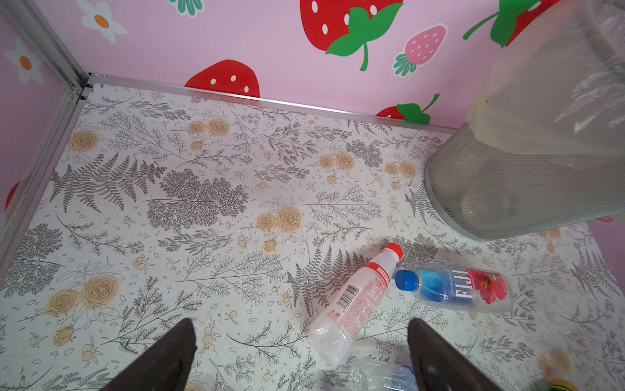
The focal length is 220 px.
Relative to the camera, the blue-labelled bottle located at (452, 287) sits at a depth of 32.3 centimeters.
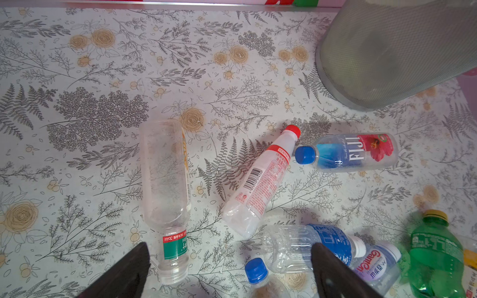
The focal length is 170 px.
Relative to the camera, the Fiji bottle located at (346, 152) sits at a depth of 27.2 centimeters.
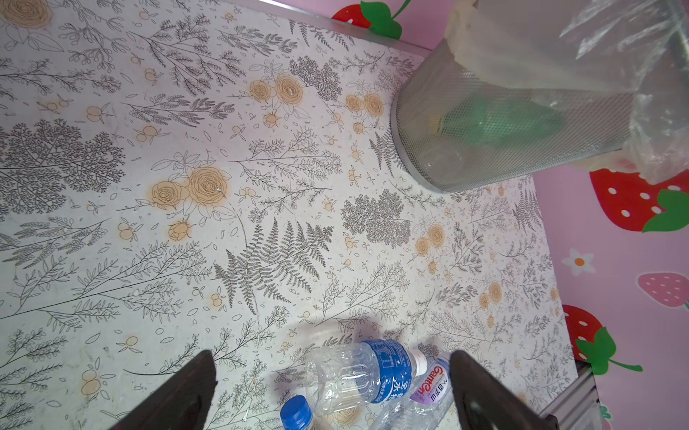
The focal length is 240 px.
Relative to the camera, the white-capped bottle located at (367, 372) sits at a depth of 26.8 centimeters.
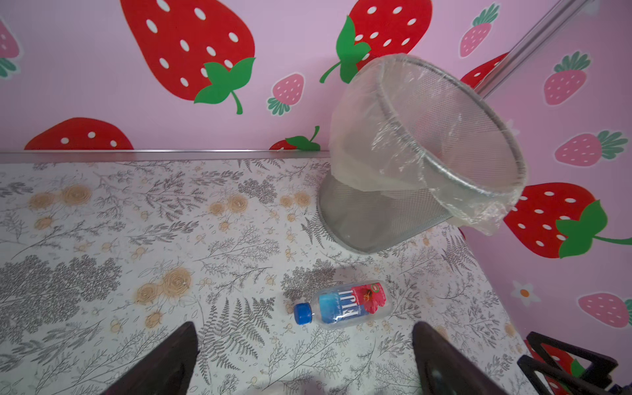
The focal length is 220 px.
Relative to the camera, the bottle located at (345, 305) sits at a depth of 36.3 centimeters.
